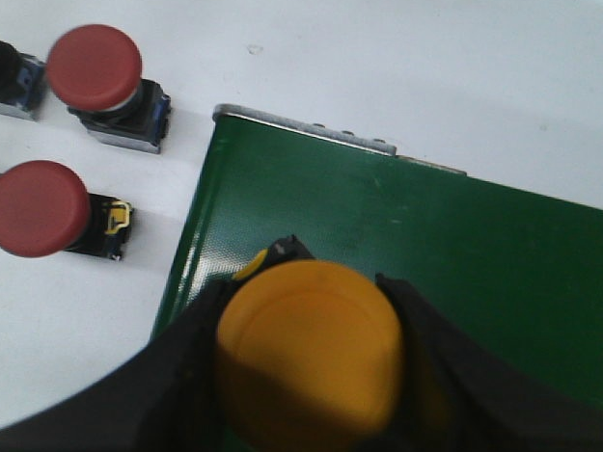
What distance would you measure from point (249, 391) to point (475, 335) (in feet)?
0.421

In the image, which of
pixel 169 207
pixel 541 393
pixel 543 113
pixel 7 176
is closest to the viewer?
pixel 541 393

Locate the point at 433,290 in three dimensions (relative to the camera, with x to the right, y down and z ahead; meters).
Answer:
(0.054, 0.026, 0.197)

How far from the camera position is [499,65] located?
29.0 cm

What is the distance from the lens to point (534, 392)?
0.241 feet

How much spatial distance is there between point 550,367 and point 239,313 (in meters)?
0.154

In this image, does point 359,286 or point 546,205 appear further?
point 546,205

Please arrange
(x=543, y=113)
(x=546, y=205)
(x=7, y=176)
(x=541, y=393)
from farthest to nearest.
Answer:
1. (x=543, y=113)
2. (x=546, y=205)
3. (x=7, y=176)
4. (x=541, y=393)

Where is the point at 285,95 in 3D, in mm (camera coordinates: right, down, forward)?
(-10, -77, 275)

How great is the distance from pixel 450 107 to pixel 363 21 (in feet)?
0.246

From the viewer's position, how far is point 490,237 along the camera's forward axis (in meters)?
0.202

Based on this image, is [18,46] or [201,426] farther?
[18,46]

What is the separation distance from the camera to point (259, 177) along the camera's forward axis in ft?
0.645

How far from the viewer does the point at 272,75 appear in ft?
0.907

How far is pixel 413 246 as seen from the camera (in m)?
0.198

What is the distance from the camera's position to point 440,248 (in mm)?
199

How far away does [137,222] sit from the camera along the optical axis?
0.844ft

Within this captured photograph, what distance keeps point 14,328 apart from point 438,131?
254mm

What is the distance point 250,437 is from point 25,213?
135 millimetres

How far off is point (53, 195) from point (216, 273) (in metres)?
0.069

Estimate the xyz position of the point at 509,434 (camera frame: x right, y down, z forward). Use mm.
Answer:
(27, 27, 64)

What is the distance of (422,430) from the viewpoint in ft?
0.305

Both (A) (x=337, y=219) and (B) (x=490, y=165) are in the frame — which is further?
(B) (x=490, y=165)
